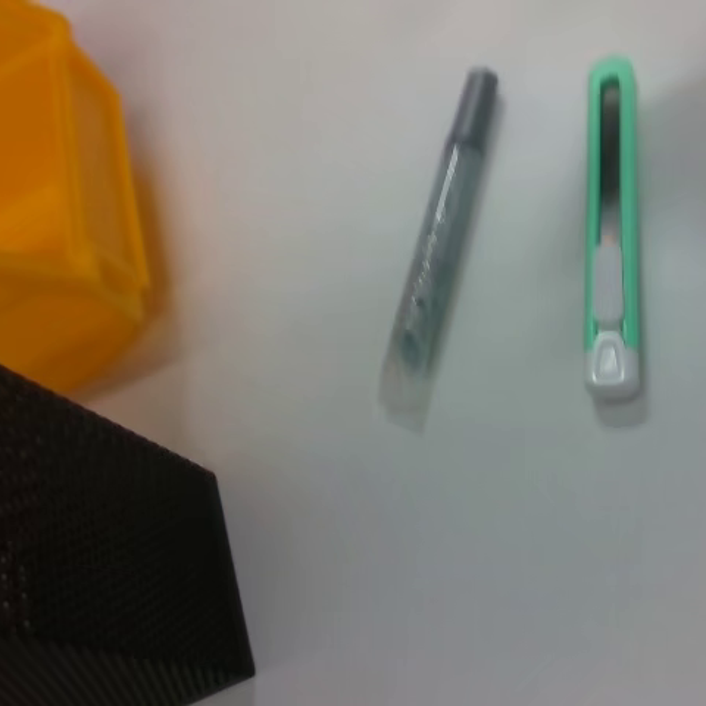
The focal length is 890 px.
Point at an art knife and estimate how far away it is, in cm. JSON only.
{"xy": [611, 243], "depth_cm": 31.2}
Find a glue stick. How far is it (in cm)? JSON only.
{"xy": [439, 252], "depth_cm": 33.9}
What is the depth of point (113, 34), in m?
0.51
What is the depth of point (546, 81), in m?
0.37
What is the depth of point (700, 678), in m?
0.24
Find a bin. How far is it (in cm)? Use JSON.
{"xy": [33, 221], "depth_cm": 43.5}
